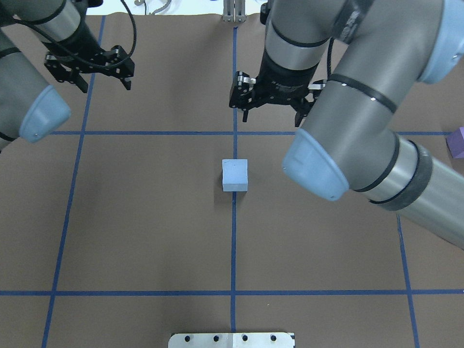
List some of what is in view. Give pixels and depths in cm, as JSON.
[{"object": "aluminium frame post", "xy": [234, 10], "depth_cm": 99.2}]
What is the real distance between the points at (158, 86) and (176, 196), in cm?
32.9
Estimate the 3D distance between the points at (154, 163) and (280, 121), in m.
0.351
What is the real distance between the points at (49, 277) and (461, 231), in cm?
79.9
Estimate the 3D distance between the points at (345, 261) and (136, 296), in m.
0.483
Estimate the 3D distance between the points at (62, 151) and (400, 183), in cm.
82.0
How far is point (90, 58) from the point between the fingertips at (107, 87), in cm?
12.4
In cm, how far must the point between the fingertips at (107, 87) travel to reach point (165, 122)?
22.9
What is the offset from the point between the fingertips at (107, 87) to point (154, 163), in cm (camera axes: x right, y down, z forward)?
5.1, 15.0, 17.3
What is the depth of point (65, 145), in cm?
88.5
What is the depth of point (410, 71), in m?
0.314
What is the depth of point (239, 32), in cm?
101.7
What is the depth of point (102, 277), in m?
0.765
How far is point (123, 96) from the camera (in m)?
0.937
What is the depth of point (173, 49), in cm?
99.1
